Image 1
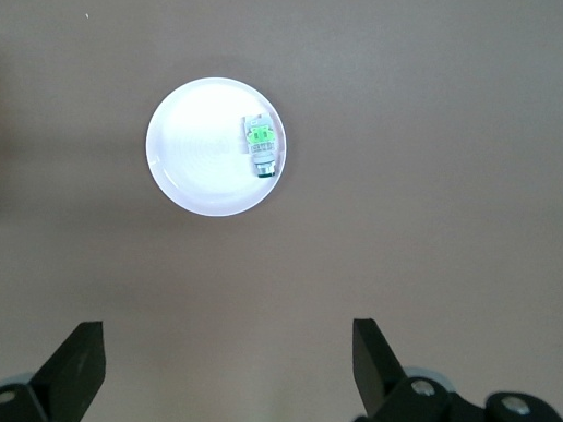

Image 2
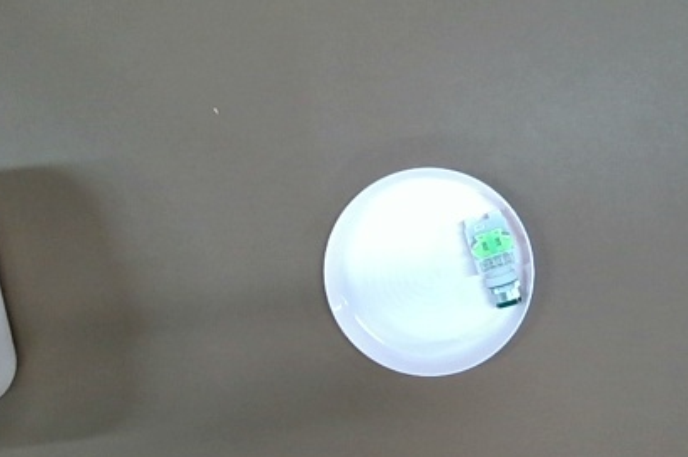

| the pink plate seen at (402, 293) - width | 185 mm |
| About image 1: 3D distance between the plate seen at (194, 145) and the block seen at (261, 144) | 93 mm |
